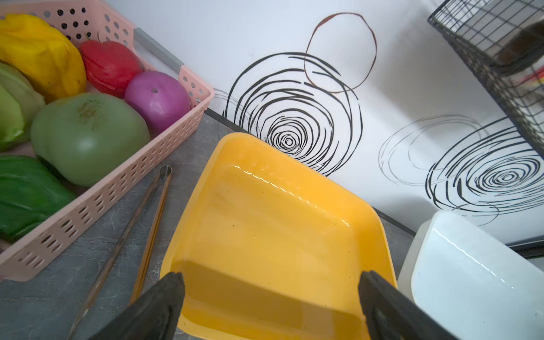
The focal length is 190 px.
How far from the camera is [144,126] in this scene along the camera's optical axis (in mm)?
230

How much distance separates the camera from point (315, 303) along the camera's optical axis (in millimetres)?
305

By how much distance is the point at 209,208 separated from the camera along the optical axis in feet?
0.953

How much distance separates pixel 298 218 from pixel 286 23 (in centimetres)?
31.7

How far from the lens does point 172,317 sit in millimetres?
90

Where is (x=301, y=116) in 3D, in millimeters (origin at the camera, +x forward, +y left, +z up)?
(414, -68, 114)

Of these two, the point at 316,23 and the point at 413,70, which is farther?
the point at 413,70

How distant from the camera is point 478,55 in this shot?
0.165 meters

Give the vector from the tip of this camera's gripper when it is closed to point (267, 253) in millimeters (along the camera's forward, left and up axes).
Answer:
(210, 3, -72)

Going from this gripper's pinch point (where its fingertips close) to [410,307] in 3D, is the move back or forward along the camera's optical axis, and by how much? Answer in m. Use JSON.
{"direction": "back", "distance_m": 0.027}

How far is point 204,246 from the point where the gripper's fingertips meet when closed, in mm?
195

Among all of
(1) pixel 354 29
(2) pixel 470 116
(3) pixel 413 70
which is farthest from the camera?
(2) pixel 470 116

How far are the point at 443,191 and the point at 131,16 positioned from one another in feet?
2.548

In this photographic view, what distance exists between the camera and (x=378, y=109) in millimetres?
380

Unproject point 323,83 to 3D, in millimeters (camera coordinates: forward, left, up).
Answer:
(363, -104, 159)

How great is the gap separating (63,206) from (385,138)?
521 millimetres

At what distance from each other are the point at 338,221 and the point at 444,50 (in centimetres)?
32.9

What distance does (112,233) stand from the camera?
0.222 m

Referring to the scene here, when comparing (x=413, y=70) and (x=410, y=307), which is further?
(x=413, y=70)

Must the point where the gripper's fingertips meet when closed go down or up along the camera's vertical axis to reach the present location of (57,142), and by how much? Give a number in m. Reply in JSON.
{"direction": "up", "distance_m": 0.077}

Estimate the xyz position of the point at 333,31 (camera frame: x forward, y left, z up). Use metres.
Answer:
(0.306, -0.103, 0.212)

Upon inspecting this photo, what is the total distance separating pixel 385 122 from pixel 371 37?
0.525 ft

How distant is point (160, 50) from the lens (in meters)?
0.292

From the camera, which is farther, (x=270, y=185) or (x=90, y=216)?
(x=270, y=185)

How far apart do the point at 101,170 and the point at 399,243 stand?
637 mm

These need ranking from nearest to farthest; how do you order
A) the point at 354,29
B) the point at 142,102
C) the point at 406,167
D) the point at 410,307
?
the point at 410,307 < the point at 142,102 < the point at 354,29 < the point at 406,167

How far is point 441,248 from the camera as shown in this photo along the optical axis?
1.505ft
